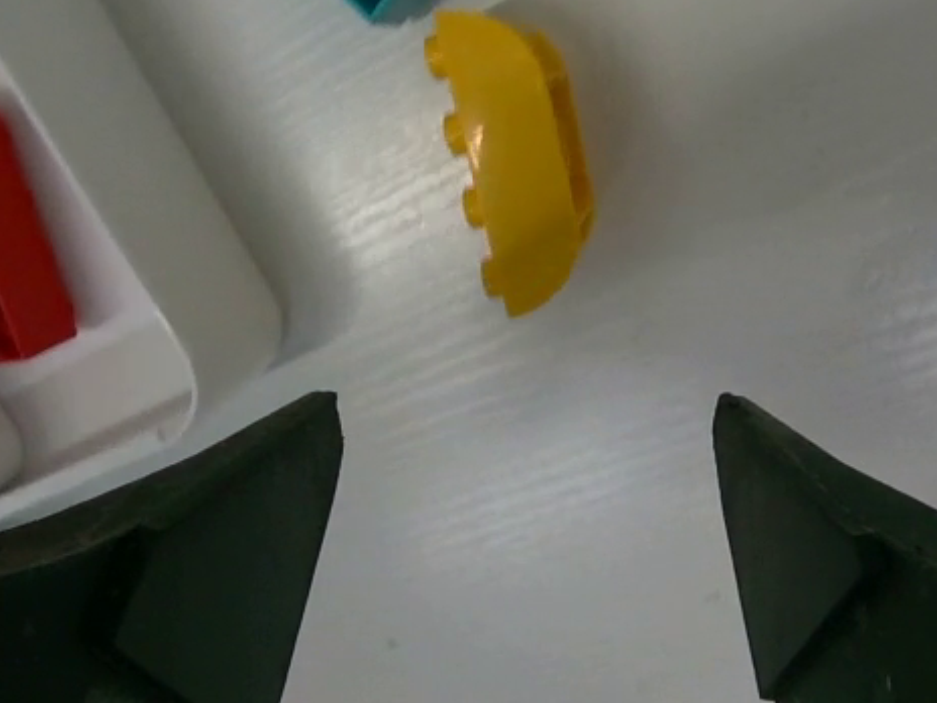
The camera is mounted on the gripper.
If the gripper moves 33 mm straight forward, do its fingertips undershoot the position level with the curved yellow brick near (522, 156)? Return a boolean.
True
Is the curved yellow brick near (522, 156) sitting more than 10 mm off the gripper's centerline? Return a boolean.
True
